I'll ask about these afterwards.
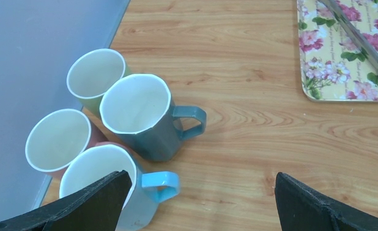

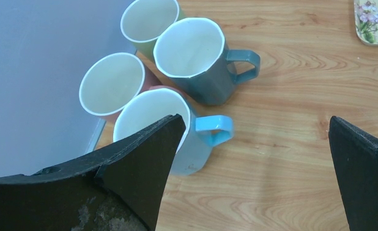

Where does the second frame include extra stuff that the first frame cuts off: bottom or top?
bottom
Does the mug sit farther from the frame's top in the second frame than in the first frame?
no
